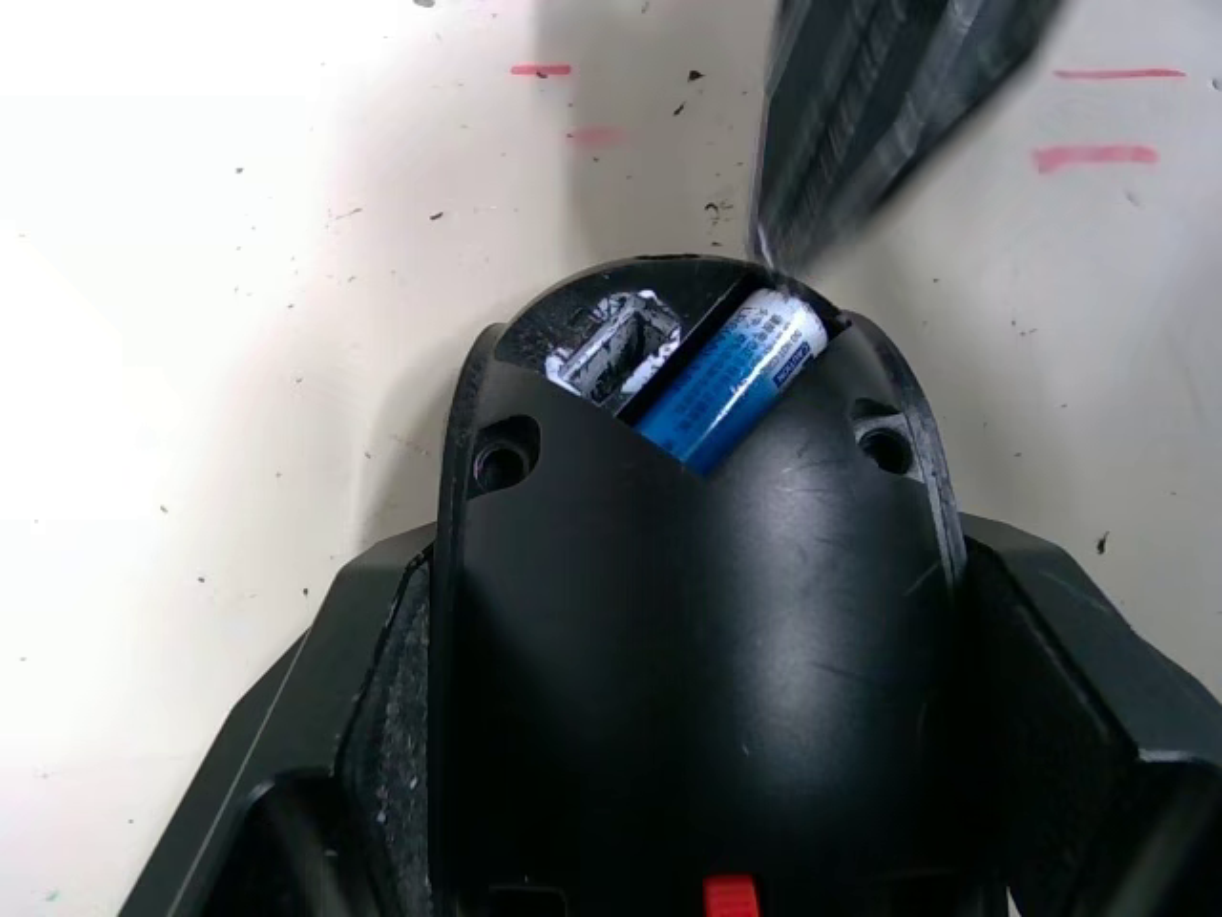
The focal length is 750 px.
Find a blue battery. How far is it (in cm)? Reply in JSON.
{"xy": [753, 358], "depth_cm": 8.7}
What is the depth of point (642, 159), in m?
0.132
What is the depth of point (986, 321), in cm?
11.8
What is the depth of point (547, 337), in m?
0.091
